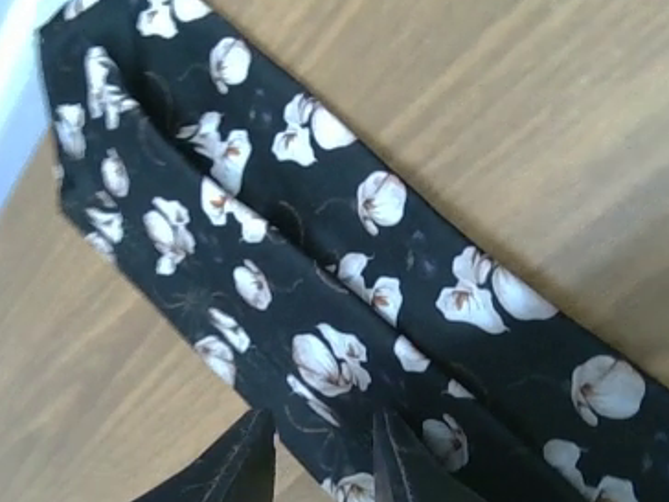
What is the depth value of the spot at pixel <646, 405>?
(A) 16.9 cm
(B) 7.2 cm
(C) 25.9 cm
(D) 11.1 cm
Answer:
(D)
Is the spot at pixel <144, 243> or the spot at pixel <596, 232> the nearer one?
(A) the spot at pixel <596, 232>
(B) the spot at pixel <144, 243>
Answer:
(A)
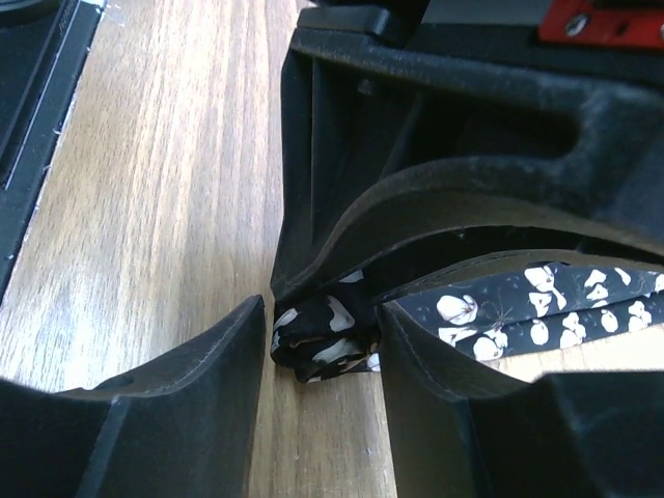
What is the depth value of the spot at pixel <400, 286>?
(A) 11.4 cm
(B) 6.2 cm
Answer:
(A)
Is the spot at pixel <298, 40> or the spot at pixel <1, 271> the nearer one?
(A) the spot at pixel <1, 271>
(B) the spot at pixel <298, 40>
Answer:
(B)
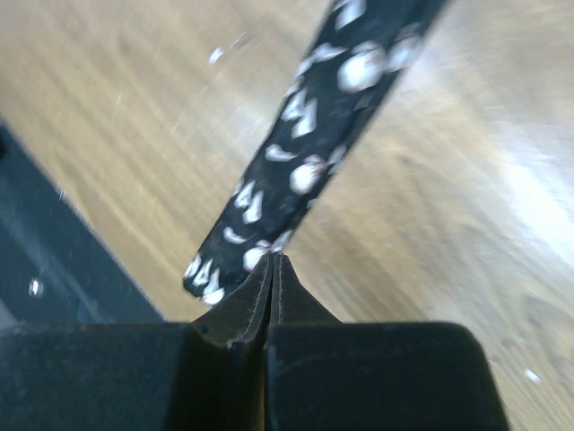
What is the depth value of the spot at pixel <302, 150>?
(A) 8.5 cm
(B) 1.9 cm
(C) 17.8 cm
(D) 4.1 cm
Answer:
(C)
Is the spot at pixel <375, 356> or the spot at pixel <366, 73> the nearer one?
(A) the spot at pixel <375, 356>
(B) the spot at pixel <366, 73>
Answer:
(A)
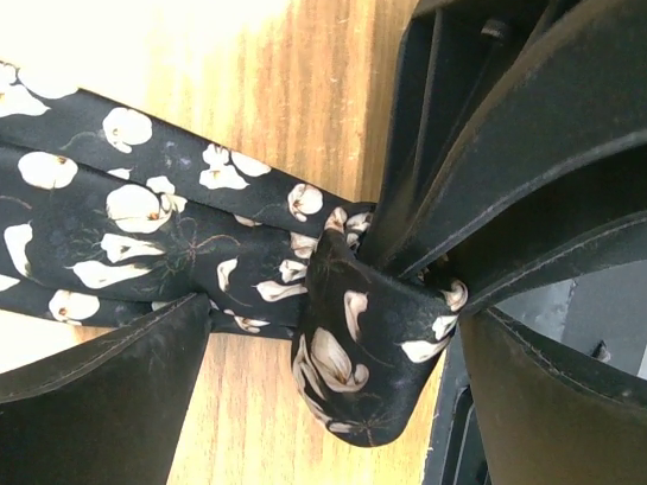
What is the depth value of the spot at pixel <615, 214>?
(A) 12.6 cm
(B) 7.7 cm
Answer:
(B)
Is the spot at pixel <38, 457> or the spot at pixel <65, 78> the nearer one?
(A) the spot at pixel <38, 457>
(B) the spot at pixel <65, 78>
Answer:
(A)
